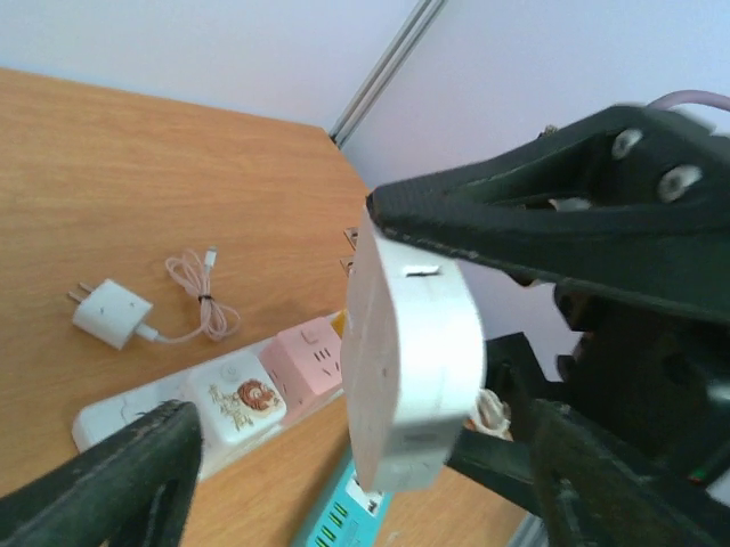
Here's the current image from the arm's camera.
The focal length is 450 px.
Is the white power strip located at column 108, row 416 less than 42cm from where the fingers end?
yes

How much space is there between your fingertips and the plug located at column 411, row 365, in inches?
0.8

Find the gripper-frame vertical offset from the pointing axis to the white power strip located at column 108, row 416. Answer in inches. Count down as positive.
5.8

